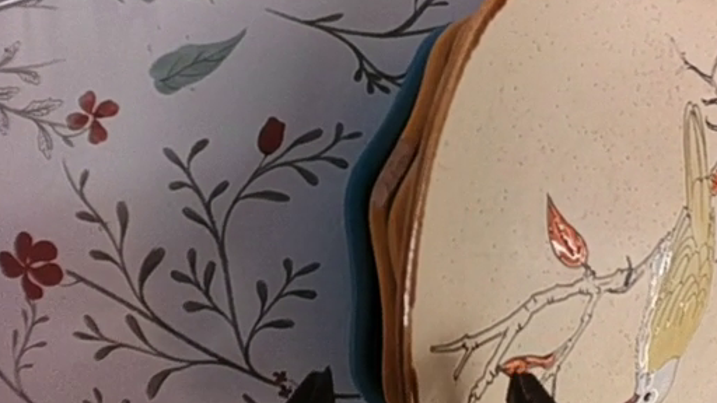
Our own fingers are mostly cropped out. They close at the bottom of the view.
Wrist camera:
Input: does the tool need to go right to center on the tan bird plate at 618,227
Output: Yes.
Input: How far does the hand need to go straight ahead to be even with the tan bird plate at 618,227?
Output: 0.042 metres.
